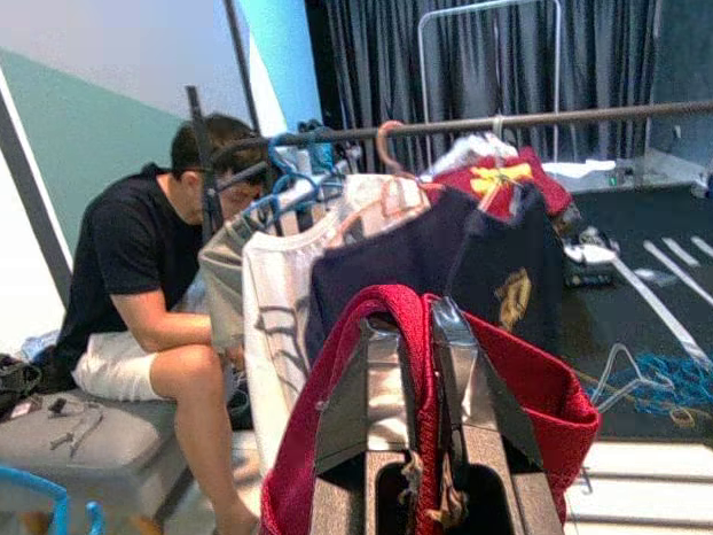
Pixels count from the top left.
Find the person. Give the pixel, then the depth in centimeters.

(136, 284), 92.9 cm

Tell me the distance from the viewpoint to the point at (14, 381). (in centimeters)

about 129.7 cm

